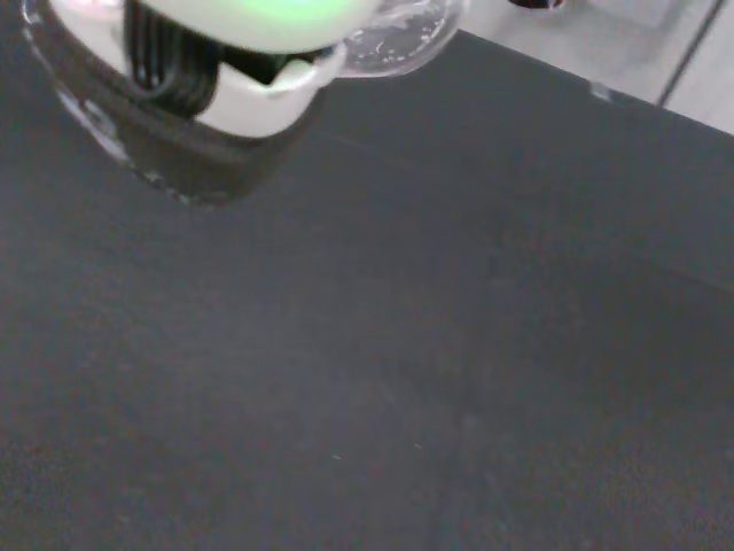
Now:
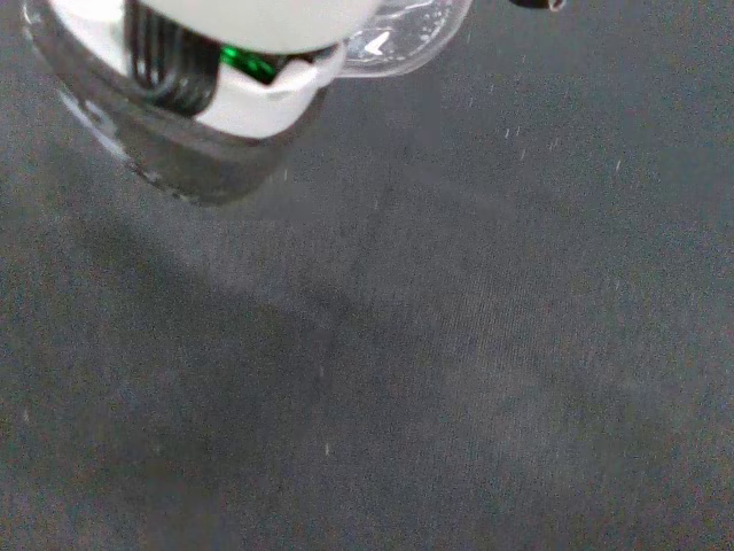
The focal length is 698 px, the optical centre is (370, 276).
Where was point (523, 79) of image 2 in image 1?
[524, 457]
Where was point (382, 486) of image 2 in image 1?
out of view
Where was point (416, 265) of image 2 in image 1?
out of view
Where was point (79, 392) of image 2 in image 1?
out of view
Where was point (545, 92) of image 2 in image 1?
[541, 468]
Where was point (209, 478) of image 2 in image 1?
out of view
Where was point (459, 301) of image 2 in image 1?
out of view
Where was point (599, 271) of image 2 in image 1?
out of view
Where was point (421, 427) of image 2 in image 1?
out of view
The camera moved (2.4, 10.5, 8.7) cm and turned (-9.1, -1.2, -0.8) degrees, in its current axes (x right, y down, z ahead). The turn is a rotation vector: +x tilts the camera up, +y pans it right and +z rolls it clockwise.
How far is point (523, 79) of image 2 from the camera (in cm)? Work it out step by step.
In image 1: (524, 457)
Lens distortion: small
With the camera's turn undone = (524, 457) rotated by (9.1, 1.2, 0.8) degrees = (533, 345)
Disparity in y = 345 - 79 = 266 px
Pixels from centre = 345 - 276 = 69 px
Depth = (focal length · move down - pixels from centre · move ahead) / disparity = (698 · 10.5 - 69 · 8.7) / 266 = (7329 - 600.3) / 266 = 6728.7 / 266 = 25.3 cm
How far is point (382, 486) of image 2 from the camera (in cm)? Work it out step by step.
In image 1: out of view, so can't triangulate
Depth by eye ≈ 13.7 cm
